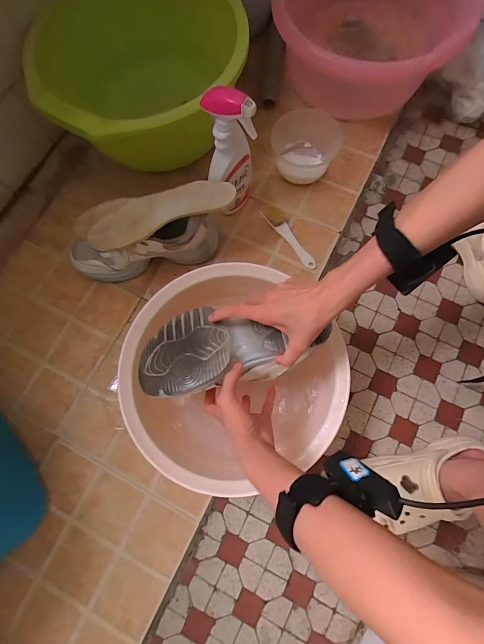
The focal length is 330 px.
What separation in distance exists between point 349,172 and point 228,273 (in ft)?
1.282

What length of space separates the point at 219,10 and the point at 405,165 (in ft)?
1.535

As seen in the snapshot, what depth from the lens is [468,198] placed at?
0.288 metres

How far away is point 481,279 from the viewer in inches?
23.76

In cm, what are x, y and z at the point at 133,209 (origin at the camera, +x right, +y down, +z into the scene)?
(-18.7, -19.3, 55.9)

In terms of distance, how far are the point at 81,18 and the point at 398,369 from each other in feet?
3.053

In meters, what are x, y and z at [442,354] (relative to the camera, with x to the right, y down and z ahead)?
(0.372, 0.060, 0.606)

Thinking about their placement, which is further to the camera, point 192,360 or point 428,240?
point 192,360

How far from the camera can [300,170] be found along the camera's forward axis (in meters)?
0.636

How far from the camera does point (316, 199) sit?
2.266ft

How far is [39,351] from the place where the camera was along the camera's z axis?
0.629 meters

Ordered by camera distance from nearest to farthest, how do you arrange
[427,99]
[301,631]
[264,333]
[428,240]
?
[428,240]
[264,333]
[301,631]
[427,99]

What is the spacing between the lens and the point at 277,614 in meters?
0.515

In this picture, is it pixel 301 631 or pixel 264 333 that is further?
pixel 301 631

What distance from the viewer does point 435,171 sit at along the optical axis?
2.305ft

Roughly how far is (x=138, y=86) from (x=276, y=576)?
1.121 m

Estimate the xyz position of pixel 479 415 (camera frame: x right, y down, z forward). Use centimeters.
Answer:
(41.9, 16.5, 57.6)

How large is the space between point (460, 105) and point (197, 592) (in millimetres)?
1067

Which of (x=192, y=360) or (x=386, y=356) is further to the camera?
(x=386, y=356)

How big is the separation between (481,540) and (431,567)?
1.545ft

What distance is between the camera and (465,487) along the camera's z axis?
439mm

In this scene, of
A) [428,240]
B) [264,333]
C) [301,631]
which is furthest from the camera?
[301,631]

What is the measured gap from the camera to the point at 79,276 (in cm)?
65.4
